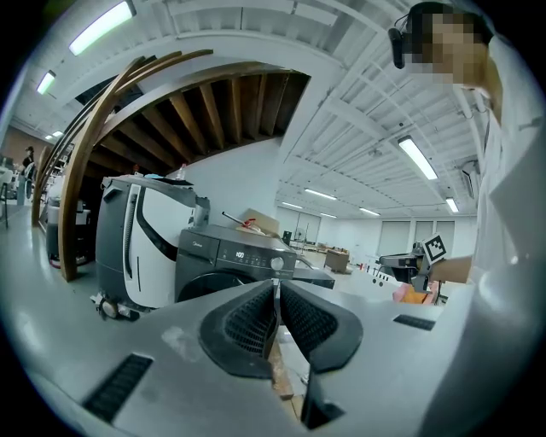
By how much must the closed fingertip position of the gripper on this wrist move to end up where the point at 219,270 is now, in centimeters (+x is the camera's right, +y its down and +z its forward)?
(-25.8, 19.1, 42.9)

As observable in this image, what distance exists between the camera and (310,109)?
4.098ft

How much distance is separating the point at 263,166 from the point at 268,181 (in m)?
0.274

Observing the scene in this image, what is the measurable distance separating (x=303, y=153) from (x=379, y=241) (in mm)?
5349

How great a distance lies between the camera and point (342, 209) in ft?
17.187

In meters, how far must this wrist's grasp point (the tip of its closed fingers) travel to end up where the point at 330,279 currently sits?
1.233

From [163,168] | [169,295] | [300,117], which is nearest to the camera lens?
[169,295]

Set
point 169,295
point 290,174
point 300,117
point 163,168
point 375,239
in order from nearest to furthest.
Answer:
1. point 169,295
2. point 300,117
3. point 163,168
4. point 290,174
5. point 375,239

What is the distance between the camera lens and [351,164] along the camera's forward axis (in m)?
2.443

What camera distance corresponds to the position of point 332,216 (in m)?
5.915

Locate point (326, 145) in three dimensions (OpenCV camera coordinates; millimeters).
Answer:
(965, -1347, 2119)

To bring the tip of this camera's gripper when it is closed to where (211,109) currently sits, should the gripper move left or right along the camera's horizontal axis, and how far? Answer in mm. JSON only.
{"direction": "left", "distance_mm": 650}

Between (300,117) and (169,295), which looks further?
(300,117)

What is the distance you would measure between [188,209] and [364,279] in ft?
12.228

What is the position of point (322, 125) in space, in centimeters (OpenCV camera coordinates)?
(72.9, -142.2, 165.7)

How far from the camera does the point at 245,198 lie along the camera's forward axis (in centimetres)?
200.0

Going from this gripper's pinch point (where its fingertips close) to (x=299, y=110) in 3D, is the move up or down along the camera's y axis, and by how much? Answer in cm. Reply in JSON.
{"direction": "up", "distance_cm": 135.8}

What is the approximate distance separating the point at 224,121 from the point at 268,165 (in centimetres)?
96.2

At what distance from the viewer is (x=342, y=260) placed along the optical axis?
3.760m

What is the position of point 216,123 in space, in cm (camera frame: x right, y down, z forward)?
(-68.2, -111.1, 123.8)

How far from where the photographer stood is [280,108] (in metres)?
1.472

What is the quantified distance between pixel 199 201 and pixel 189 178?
722 mm

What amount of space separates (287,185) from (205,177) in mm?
3185

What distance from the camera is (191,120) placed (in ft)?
3.434

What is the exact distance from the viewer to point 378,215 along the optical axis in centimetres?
475.5

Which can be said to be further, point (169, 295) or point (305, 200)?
point (305, 200)

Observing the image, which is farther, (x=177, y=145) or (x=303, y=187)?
(x=303, y=187)
